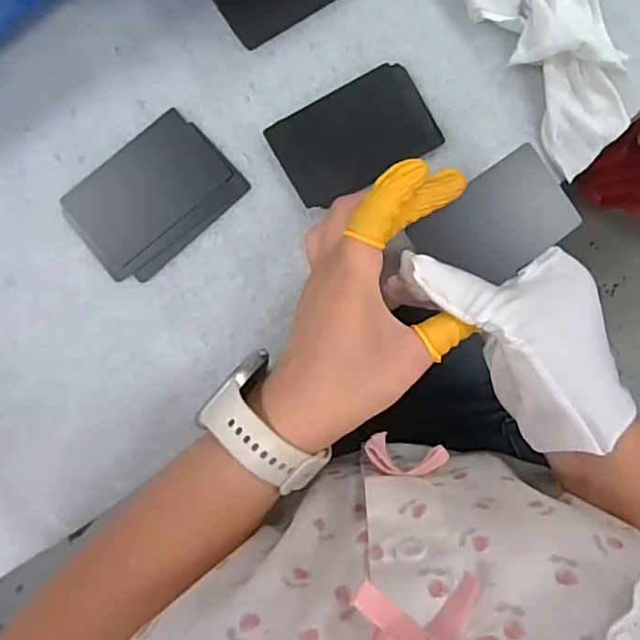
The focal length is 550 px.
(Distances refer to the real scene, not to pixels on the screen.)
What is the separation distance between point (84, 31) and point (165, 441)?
24.3 centimetres

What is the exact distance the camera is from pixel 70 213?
343mm

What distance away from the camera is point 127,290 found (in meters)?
0.348

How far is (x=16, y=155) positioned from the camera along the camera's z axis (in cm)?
34.2

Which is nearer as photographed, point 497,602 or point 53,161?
point 497,602

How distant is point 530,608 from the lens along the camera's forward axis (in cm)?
20.9

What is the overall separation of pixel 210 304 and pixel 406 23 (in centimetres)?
20.6

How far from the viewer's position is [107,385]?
355 millimetres

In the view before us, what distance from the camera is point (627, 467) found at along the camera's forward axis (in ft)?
0.889

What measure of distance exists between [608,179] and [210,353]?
852 millimetres

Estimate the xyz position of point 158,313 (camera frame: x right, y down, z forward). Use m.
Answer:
(-0.091, -0.008, 0.349)

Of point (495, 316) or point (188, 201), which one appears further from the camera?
point (188, 201)

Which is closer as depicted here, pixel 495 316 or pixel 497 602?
pixel 497 602

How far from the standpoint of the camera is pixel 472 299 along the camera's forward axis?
0.859ft

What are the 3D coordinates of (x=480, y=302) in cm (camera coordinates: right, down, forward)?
(7.8, -0.9, 26.1)

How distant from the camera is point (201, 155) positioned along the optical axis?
331 mm

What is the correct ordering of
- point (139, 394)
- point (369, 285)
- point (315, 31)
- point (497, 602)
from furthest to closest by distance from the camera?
point (139, 394)
point (315, 31)
point (369, 285)
point (497, 602)

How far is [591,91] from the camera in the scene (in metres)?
0.291

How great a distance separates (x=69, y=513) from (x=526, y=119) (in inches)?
13.92

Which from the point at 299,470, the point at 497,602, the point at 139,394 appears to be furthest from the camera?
the point at 139,394

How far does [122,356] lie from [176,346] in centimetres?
3.0

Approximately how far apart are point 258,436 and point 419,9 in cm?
25.5

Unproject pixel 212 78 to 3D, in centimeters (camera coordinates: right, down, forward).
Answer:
(-6.3, -14.6, 32.5)
